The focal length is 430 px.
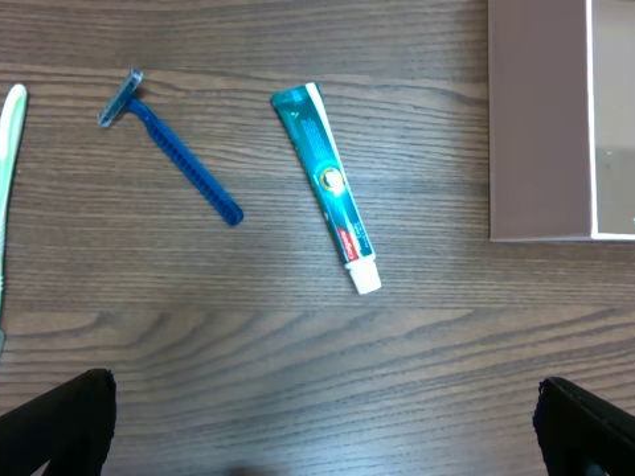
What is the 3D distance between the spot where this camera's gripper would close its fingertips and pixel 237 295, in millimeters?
200

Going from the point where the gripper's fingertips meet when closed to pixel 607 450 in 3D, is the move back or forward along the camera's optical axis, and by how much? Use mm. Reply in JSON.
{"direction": "back", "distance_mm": 24}

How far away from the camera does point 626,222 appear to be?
312 millimetres

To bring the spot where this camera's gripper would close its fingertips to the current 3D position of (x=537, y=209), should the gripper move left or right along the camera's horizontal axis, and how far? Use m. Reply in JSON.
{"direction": "right", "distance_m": 0.129}

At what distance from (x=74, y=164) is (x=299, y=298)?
17.0 cm

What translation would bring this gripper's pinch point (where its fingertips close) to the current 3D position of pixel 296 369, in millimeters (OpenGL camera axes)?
(-15, -54, -194)

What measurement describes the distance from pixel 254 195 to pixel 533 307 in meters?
0.213

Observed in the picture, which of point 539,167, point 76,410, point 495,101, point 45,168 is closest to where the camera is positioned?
point 76,410

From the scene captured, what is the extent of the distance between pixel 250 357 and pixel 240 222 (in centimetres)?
9.0

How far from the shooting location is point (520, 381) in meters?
0.302

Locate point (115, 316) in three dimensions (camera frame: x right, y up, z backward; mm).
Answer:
(-131, -51, -280)

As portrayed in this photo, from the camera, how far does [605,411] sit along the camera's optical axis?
0.242 feet

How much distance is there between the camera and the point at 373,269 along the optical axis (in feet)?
0.919

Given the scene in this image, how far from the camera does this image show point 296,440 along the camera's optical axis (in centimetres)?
28.7

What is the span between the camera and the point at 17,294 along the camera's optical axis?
27.6cm

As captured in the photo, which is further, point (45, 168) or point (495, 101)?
point (495, 101)

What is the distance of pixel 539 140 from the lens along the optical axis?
25.1cm

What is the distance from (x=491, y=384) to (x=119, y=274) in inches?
10.42

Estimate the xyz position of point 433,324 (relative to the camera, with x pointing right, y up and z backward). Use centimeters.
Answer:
(8.1, -6.0, -29.8)

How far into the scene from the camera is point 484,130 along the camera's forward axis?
0.306 metres

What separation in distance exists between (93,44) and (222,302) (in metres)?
0.190

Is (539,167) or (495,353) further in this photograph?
(495,353)

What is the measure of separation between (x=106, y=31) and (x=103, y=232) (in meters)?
0.133

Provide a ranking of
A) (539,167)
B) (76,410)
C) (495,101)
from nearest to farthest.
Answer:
(76,410) < (539,167) < (495,101)

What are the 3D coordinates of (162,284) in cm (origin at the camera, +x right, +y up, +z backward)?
(-10.2, -3.1, -28.3)

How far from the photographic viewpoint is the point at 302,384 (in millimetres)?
289

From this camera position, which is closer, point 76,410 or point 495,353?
point 76,410
